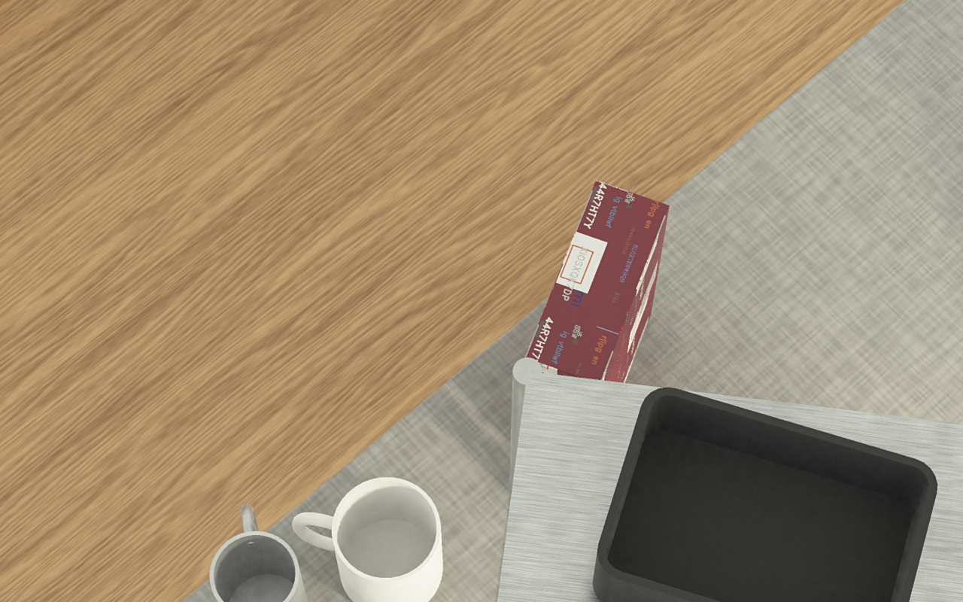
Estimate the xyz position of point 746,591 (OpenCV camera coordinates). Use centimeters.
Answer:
(18.3, 20.1, 165.5)

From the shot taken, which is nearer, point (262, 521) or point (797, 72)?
point (262, 521)

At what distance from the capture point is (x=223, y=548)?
6.008ft

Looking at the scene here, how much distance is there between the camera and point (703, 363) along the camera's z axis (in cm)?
200.9

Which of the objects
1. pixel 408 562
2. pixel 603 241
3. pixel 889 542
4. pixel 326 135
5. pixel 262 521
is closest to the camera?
pixel 889 542

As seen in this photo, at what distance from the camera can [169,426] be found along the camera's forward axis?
2.849 metres

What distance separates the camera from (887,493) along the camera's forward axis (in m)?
1.676

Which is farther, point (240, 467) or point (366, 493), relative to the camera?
point (240, 467)

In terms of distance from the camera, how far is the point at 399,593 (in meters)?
1.864

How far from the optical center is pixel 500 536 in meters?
1.951

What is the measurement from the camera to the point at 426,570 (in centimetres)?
184.9

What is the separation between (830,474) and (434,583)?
0.379m

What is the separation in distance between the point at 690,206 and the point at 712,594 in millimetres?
500

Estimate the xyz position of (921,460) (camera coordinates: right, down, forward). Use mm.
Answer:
(312, 113, 1695)

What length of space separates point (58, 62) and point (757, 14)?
35.15 inches

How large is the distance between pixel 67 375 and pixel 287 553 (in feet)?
3.577

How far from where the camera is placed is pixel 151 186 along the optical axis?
2969 mm
